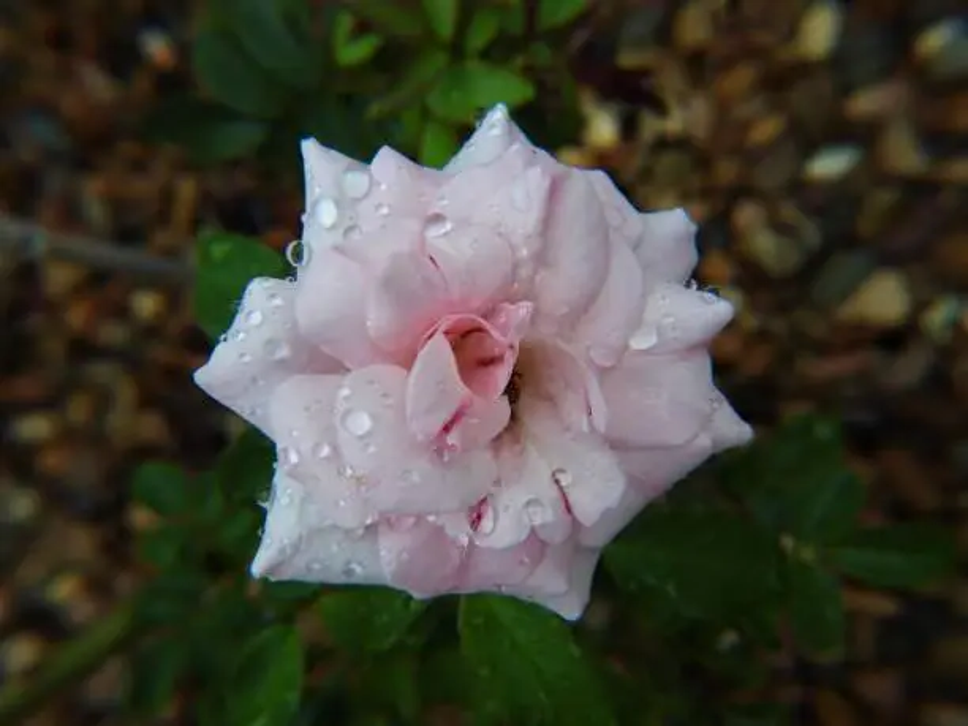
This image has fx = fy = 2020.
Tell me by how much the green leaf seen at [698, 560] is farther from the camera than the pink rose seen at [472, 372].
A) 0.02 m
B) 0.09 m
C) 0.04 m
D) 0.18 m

C

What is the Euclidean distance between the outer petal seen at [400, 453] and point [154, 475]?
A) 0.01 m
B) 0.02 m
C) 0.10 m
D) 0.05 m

C

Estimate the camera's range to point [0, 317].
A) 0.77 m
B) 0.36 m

B

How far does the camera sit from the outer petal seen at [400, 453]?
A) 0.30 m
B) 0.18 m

B

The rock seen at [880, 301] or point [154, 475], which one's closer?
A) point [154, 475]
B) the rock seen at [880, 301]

A

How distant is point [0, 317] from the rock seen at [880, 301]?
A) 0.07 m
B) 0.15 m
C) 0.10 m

B

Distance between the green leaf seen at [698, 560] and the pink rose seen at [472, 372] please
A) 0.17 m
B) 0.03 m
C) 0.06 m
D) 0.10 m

C

